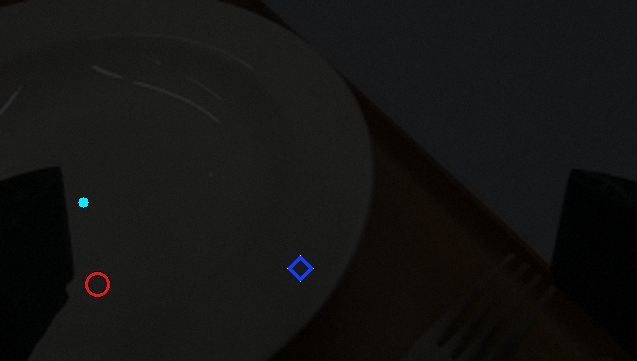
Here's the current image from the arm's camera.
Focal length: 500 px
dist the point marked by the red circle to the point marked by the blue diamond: 3.1 inches
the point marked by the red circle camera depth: 7.0 inches
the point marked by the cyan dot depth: 7.9 inches
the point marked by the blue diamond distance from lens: 6.3 inches
